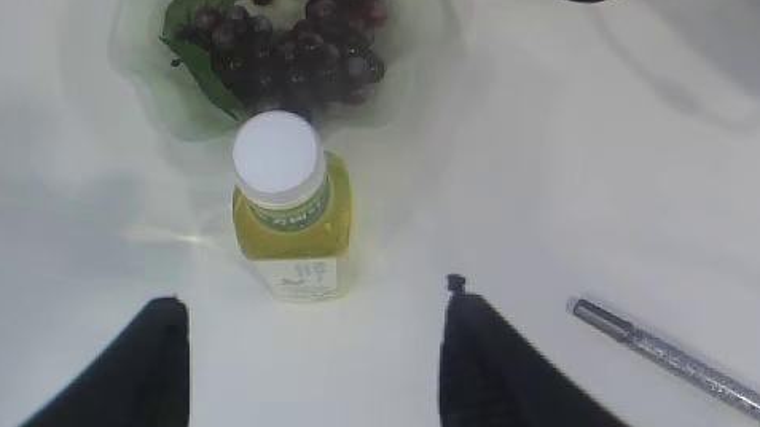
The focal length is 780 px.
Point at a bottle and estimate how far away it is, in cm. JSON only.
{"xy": [292, 195], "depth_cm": 33.3}
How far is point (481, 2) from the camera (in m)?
0.583
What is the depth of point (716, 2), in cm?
56.4
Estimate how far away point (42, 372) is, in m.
0.512
